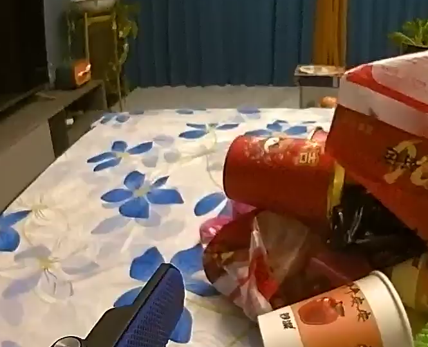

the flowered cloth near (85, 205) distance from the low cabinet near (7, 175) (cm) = 117
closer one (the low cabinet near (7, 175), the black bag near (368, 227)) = black bag
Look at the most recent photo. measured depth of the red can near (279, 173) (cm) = 27
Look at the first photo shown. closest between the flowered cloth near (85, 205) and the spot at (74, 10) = flowered cloth near (85, 205)
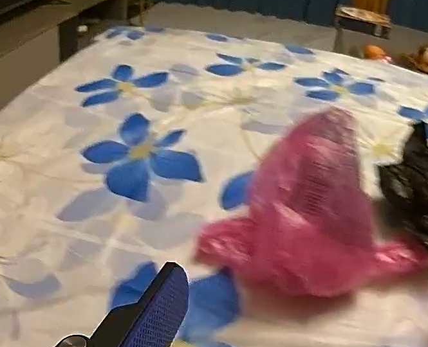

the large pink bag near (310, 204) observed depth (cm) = 18
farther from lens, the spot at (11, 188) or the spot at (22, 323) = spot at (11, 188)
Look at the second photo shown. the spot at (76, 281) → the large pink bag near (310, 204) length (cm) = 14
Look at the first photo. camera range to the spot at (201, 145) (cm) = 58
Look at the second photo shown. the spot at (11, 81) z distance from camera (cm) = 127
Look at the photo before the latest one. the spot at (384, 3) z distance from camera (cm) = 287
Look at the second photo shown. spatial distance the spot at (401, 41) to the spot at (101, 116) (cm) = 150
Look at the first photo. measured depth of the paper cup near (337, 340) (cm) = 19
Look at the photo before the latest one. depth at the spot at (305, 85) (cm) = 179
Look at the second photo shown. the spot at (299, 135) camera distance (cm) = 20
